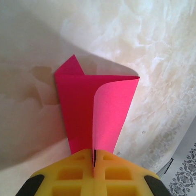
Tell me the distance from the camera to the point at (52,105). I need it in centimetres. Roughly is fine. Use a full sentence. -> The camera's distance to the point at (52,105) comes out to 8 cm.
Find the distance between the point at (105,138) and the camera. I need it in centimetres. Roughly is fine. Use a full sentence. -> Relative to the camera, the point at (105,138) sits at a depth of 14 cm.
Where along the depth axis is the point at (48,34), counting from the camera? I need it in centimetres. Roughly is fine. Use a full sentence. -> The z-distance from the camera to the point at (48,34) is 7 cm.
